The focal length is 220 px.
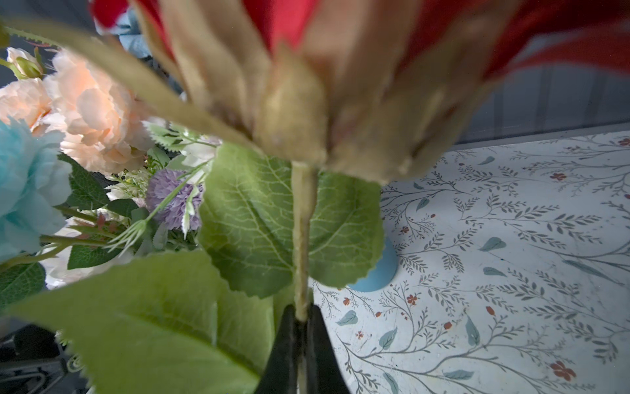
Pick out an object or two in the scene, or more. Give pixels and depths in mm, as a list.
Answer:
- blue vase [378,276]: 324 mm

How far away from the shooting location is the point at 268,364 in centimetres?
6.4

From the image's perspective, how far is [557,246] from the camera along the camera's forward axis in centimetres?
27.2

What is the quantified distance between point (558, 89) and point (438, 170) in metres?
0.201

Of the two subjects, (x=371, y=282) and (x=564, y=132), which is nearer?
(x=371, y=282)

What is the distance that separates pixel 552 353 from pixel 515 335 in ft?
0.088

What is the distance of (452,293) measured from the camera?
293 millimetres

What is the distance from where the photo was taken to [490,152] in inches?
16.14

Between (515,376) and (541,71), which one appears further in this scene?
(541,71)

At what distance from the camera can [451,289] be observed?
29.7cm

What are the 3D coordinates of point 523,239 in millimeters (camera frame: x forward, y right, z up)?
(294, 294, -60)

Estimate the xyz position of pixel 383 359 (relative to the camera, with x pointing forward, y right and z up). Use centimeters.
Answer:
(28.2, 10.3, -20.1)

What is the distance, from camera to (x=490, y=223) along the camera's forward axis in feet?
1.077

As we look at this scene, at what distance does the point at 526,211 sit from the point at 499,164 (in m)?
0.102

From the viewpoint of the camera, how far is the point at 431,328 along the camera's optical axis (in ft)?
0.916

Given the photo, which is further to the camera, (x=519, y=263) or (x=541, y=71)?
(x=541, y=71)

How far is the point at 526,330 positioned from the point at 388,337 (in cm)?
14.5

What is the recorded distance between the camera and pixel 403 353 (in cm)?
27.7
